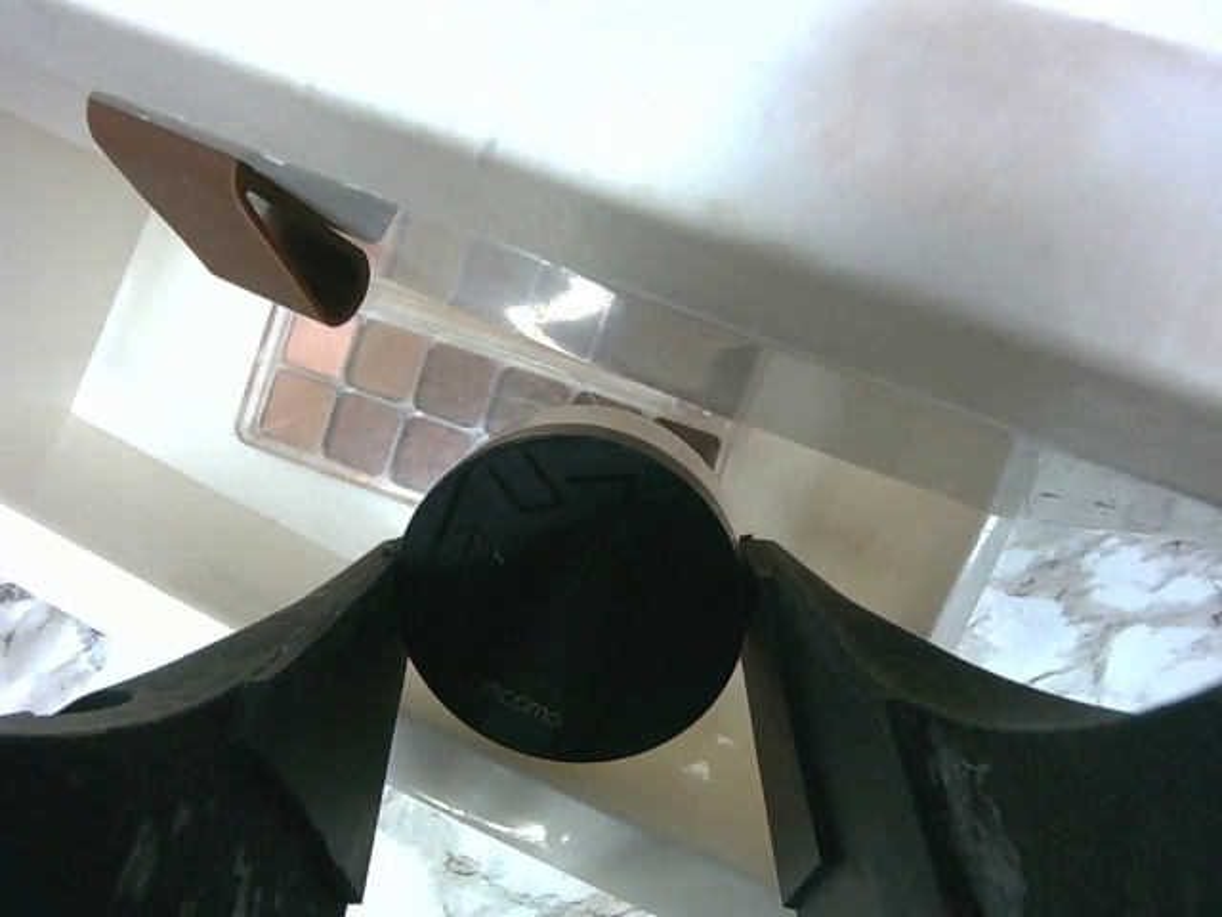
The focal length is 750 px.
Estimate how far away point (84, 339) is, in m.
0.217
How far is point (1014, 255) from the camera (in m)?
0.039
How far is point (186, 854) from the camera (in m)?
0.065
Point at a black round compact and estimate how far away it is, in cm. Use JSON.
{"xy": [575, 616], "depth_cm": 12.2}
